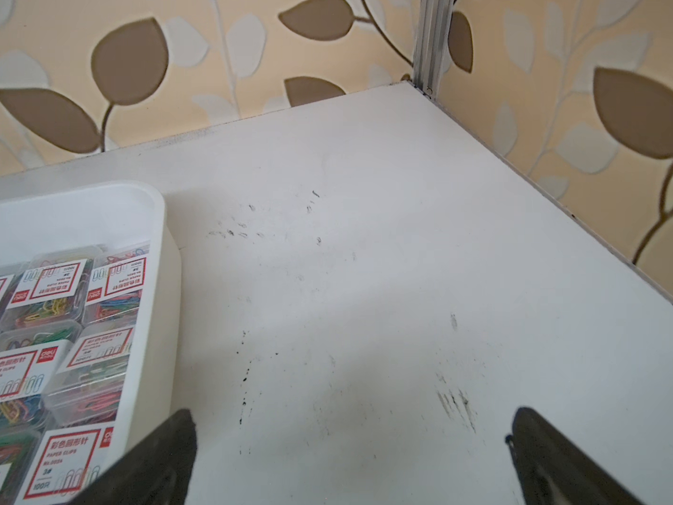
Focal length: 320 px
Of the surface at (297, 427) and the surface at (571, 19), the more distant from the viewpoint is the surface at (571, 19).
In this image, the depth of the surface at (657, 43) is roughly 26 cm.
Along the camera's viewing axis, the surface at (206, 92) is 47 cm out.
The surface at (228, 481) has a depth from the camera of 20 cm.
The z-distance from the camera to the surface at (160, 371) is 21 cm.
